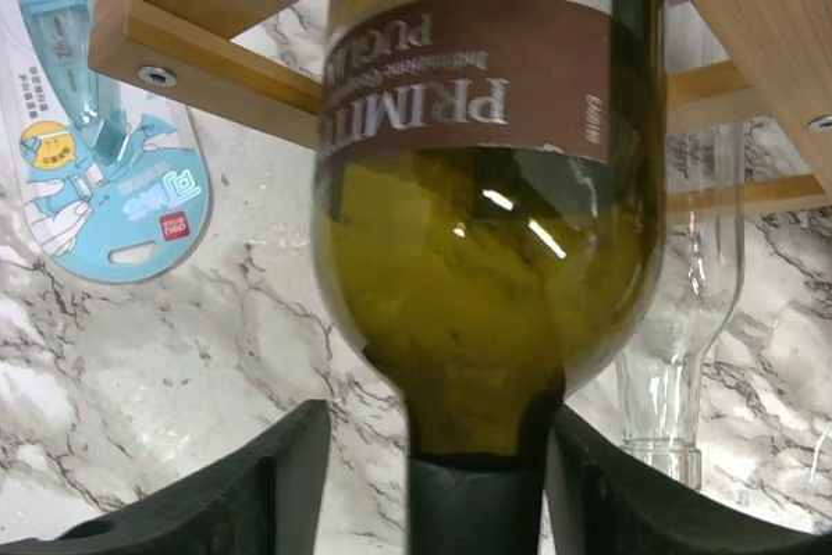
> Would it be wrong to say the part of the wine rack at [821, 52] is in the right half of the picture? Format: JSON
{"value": "no"}
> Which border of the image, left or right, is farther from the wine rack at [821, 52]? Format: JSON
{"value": "left"}
